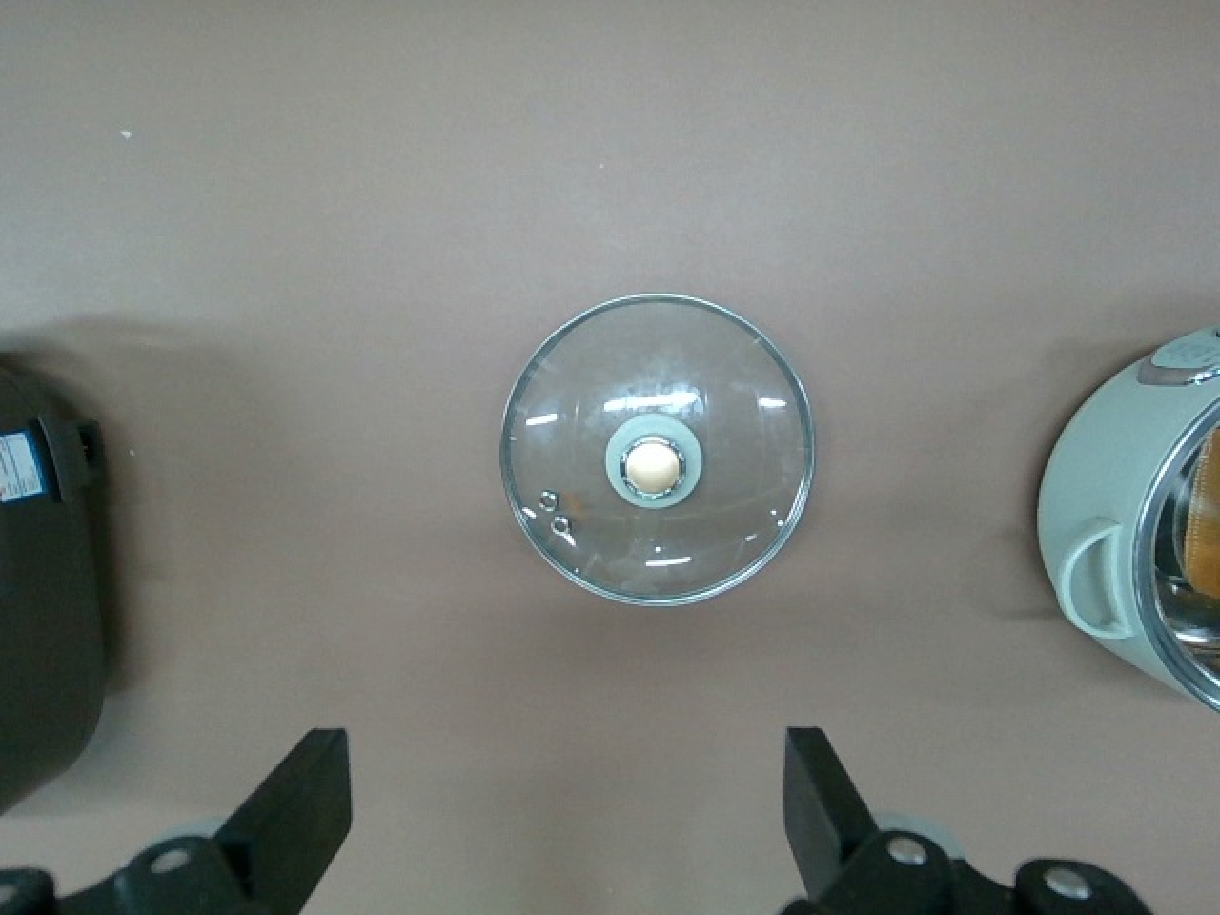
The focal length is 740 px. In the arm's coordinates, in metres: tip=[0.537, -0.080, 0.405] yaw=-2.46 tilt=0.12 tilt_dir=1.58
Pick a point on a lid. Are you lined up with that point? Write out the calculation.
Lid: at (658, 448)
Going straight down, the gripper lands at: (640, 456)
Error right in the picture: about 0.012 m
Error up in the picture: about 0.006 m
Picture right, in the arm's axes = (cos(yaw), sin(yaw)) = (cos(-2.46), sin(-2.46)) = (-0.777, -0.630)
Picture up, in the arm's axes = (-sin(yaw), cos(yaw)) = (0.630, -0.777)
Move = error right * picture right + error up * picture up = 0.012 * (-0.777, -0.630) + 0.006 * (0.630, -0.777) = (-0.006, -0.012) m
Goal = tip + move = (0.537, -0.080) + (-0.006, -0.012) = (0.531, -0.092) m
Distance to move = sqrt((-0.006)^2 + (-0.012)^2) = 0.013 m
Lined up (within 0.02 m)? 0.013 < 0.02, so yes
